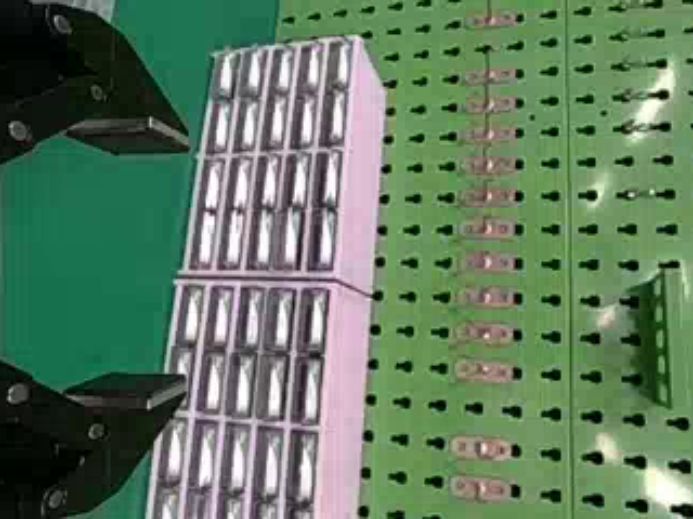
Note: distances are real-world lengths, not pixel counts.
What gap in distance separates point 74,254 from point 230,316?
6.99 inches

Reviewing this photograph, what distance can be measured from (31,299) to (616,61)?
0.783 m

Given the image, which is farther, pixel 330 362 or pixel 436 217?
pixel 436 217

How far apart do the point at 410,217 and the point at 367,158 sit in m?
0.111

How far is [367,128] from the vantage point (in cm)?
66.4

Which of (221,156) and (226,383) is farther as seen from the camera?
(221,156)

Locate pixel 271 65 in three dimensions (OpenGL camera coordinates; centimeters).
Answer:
(-10.0, 26.5, -65.2)

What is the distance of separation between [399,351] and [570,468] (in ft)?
0.875

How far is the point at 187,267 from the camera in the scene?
2.068ft

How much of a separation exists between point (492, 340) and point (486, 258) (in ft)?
0.382

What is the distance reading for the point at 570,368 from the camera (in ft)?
1.927

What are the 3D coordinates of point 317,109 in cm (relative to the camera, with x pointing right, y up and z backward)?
(-3.6, 19.5, -61.3)

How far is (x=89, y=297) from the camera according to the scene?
50.6cm

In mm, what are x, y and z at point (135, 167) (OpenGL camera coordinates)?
(-242, 107, -564)

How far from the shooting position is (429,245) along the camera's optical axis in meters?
0.685

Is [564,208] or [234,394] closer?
[234,394]

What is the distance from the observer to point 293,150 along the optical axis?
24.27 inches

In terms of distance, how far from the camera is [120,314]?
0.541 m

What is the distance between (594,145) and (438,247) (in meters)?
0.266

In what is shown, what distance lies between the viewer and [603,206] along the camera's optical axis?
2.022 feet

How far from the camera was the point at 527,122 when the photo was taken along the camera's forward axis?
26.64 inches
